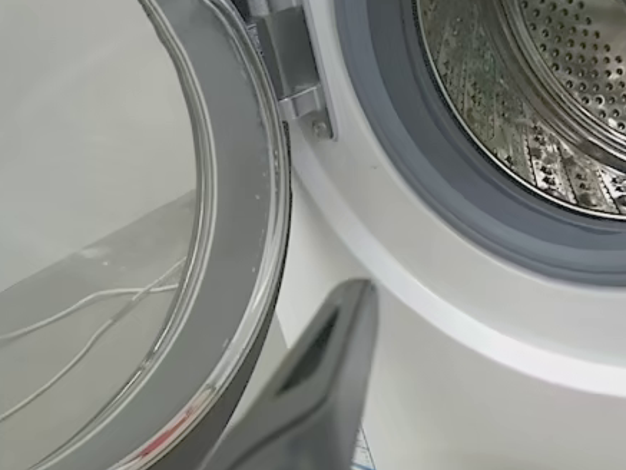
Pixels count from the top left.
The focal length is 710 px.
How much is the distance from pixel <595, 328> to pixel <274, 195>?
a) 12 cm
b) 25 cm
b
Is the gap between the camera and pixel <493, 45> smaller than 30 cm?
a) No
b) Yes
a
Which is at a greater distance from the camera, pixel <467, 33> or pixel <595, 328>?
a) pixel <467, 33>
b) pixel <595, 328>
a
Check which of pixel <589, 257> and pixel <496, 347> is farther from the camera.
a) pixel <496, 347>
b) pixel <589, 257>
a
